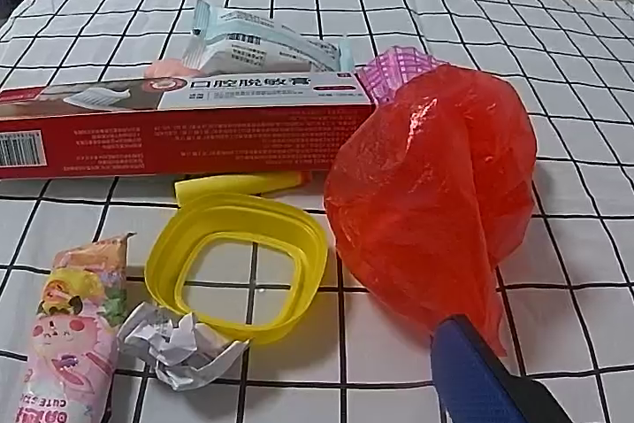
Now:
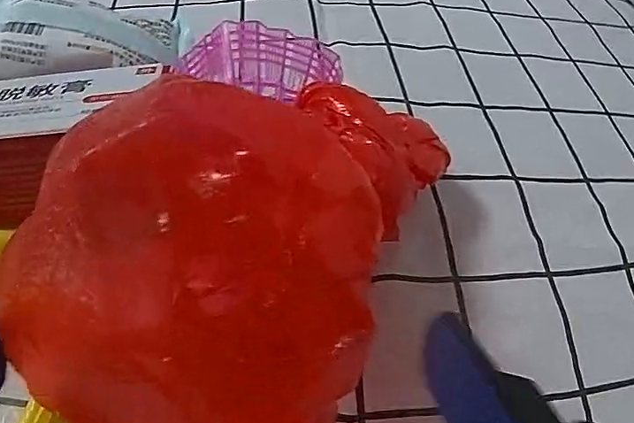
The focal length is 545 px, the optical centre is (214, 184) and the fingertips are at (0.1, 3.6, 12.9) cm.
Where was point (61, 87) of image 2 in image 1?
[289, 80]
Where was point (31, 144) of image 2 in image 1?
[292, 112]
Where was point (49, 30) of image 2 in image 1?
[264, 42]
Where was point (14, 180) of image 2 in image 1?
[273, 137]
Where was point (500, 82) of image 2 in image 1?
[558, 100]
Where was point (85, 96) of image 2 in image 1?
[313, 87]
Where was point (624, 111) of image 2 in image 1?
out of view
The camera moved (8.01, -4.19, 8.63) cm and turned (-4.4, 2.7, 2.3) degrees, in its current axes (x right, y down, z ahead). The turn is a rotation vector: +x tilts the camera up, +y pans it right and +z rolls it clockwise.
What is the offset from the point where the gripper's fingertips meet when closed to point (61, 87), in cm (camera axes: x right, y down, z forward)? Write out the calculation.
Match in image 1: (289, 80)
Lens distortion: small
Without the rotation = (289, 80) rotated by (4.4, -2.7, -2.3) degrees = (259, 34)
Shift in x = 259 − 61 = 198 px
Pixels from centre = 259 − 214 = 45 px
Depth = (focal length × move right − pixels from centre × move ahead) ÷ shift = (545 × 8.01 − 45 × 8.63) ÷ 198 = (4365.45 − 388.35) ÷ 198 = 3977.1 ÷ 198 = 20.1 cm
Right of the camera ≈ -5.9 cm
Down from the camera ≈ -3.7 cm
Offset = (right, down, depth) − fingertips = (-5.9, -3.7, 20.1) − (0.1, 3.6, 12.9) = (-6.0, -7.3, 7.2) cm
Would closing now pinch that exact spot? no
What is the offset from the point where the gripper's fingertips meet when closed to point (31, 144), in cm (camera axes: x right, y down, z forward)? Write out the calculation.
Match in image 1: (292, 112)
Lens distortion: small
Without the rotation = (292, 112) rotated by (4.4, -2.7, -2.3) degrees = (263, 67)
Shift in x = 263 − 31 = 232 px
Pixels from centre = 263 − 214 = 49 px
Depth = (focal length × move right − pixels from centre × move ahead) ÷ shift = (545 × 8.01 − 49 × 8.63) ÷ 232 = (4365.45 − 422.87) ÷ 232 = 3942.58 ÷ 232 = 17.0 cm
Right of the camera ≈ -6.0 cm
Down from the camera ≈ -1.3 cm
Offset = (right, down, depth) − fingertips = (-6.0, -1.3, 17.0) − (0.1, 3.6, 12.9) = (-6.1, -4.9, 4.1) cm
Would closing now pinch that exact spot? no
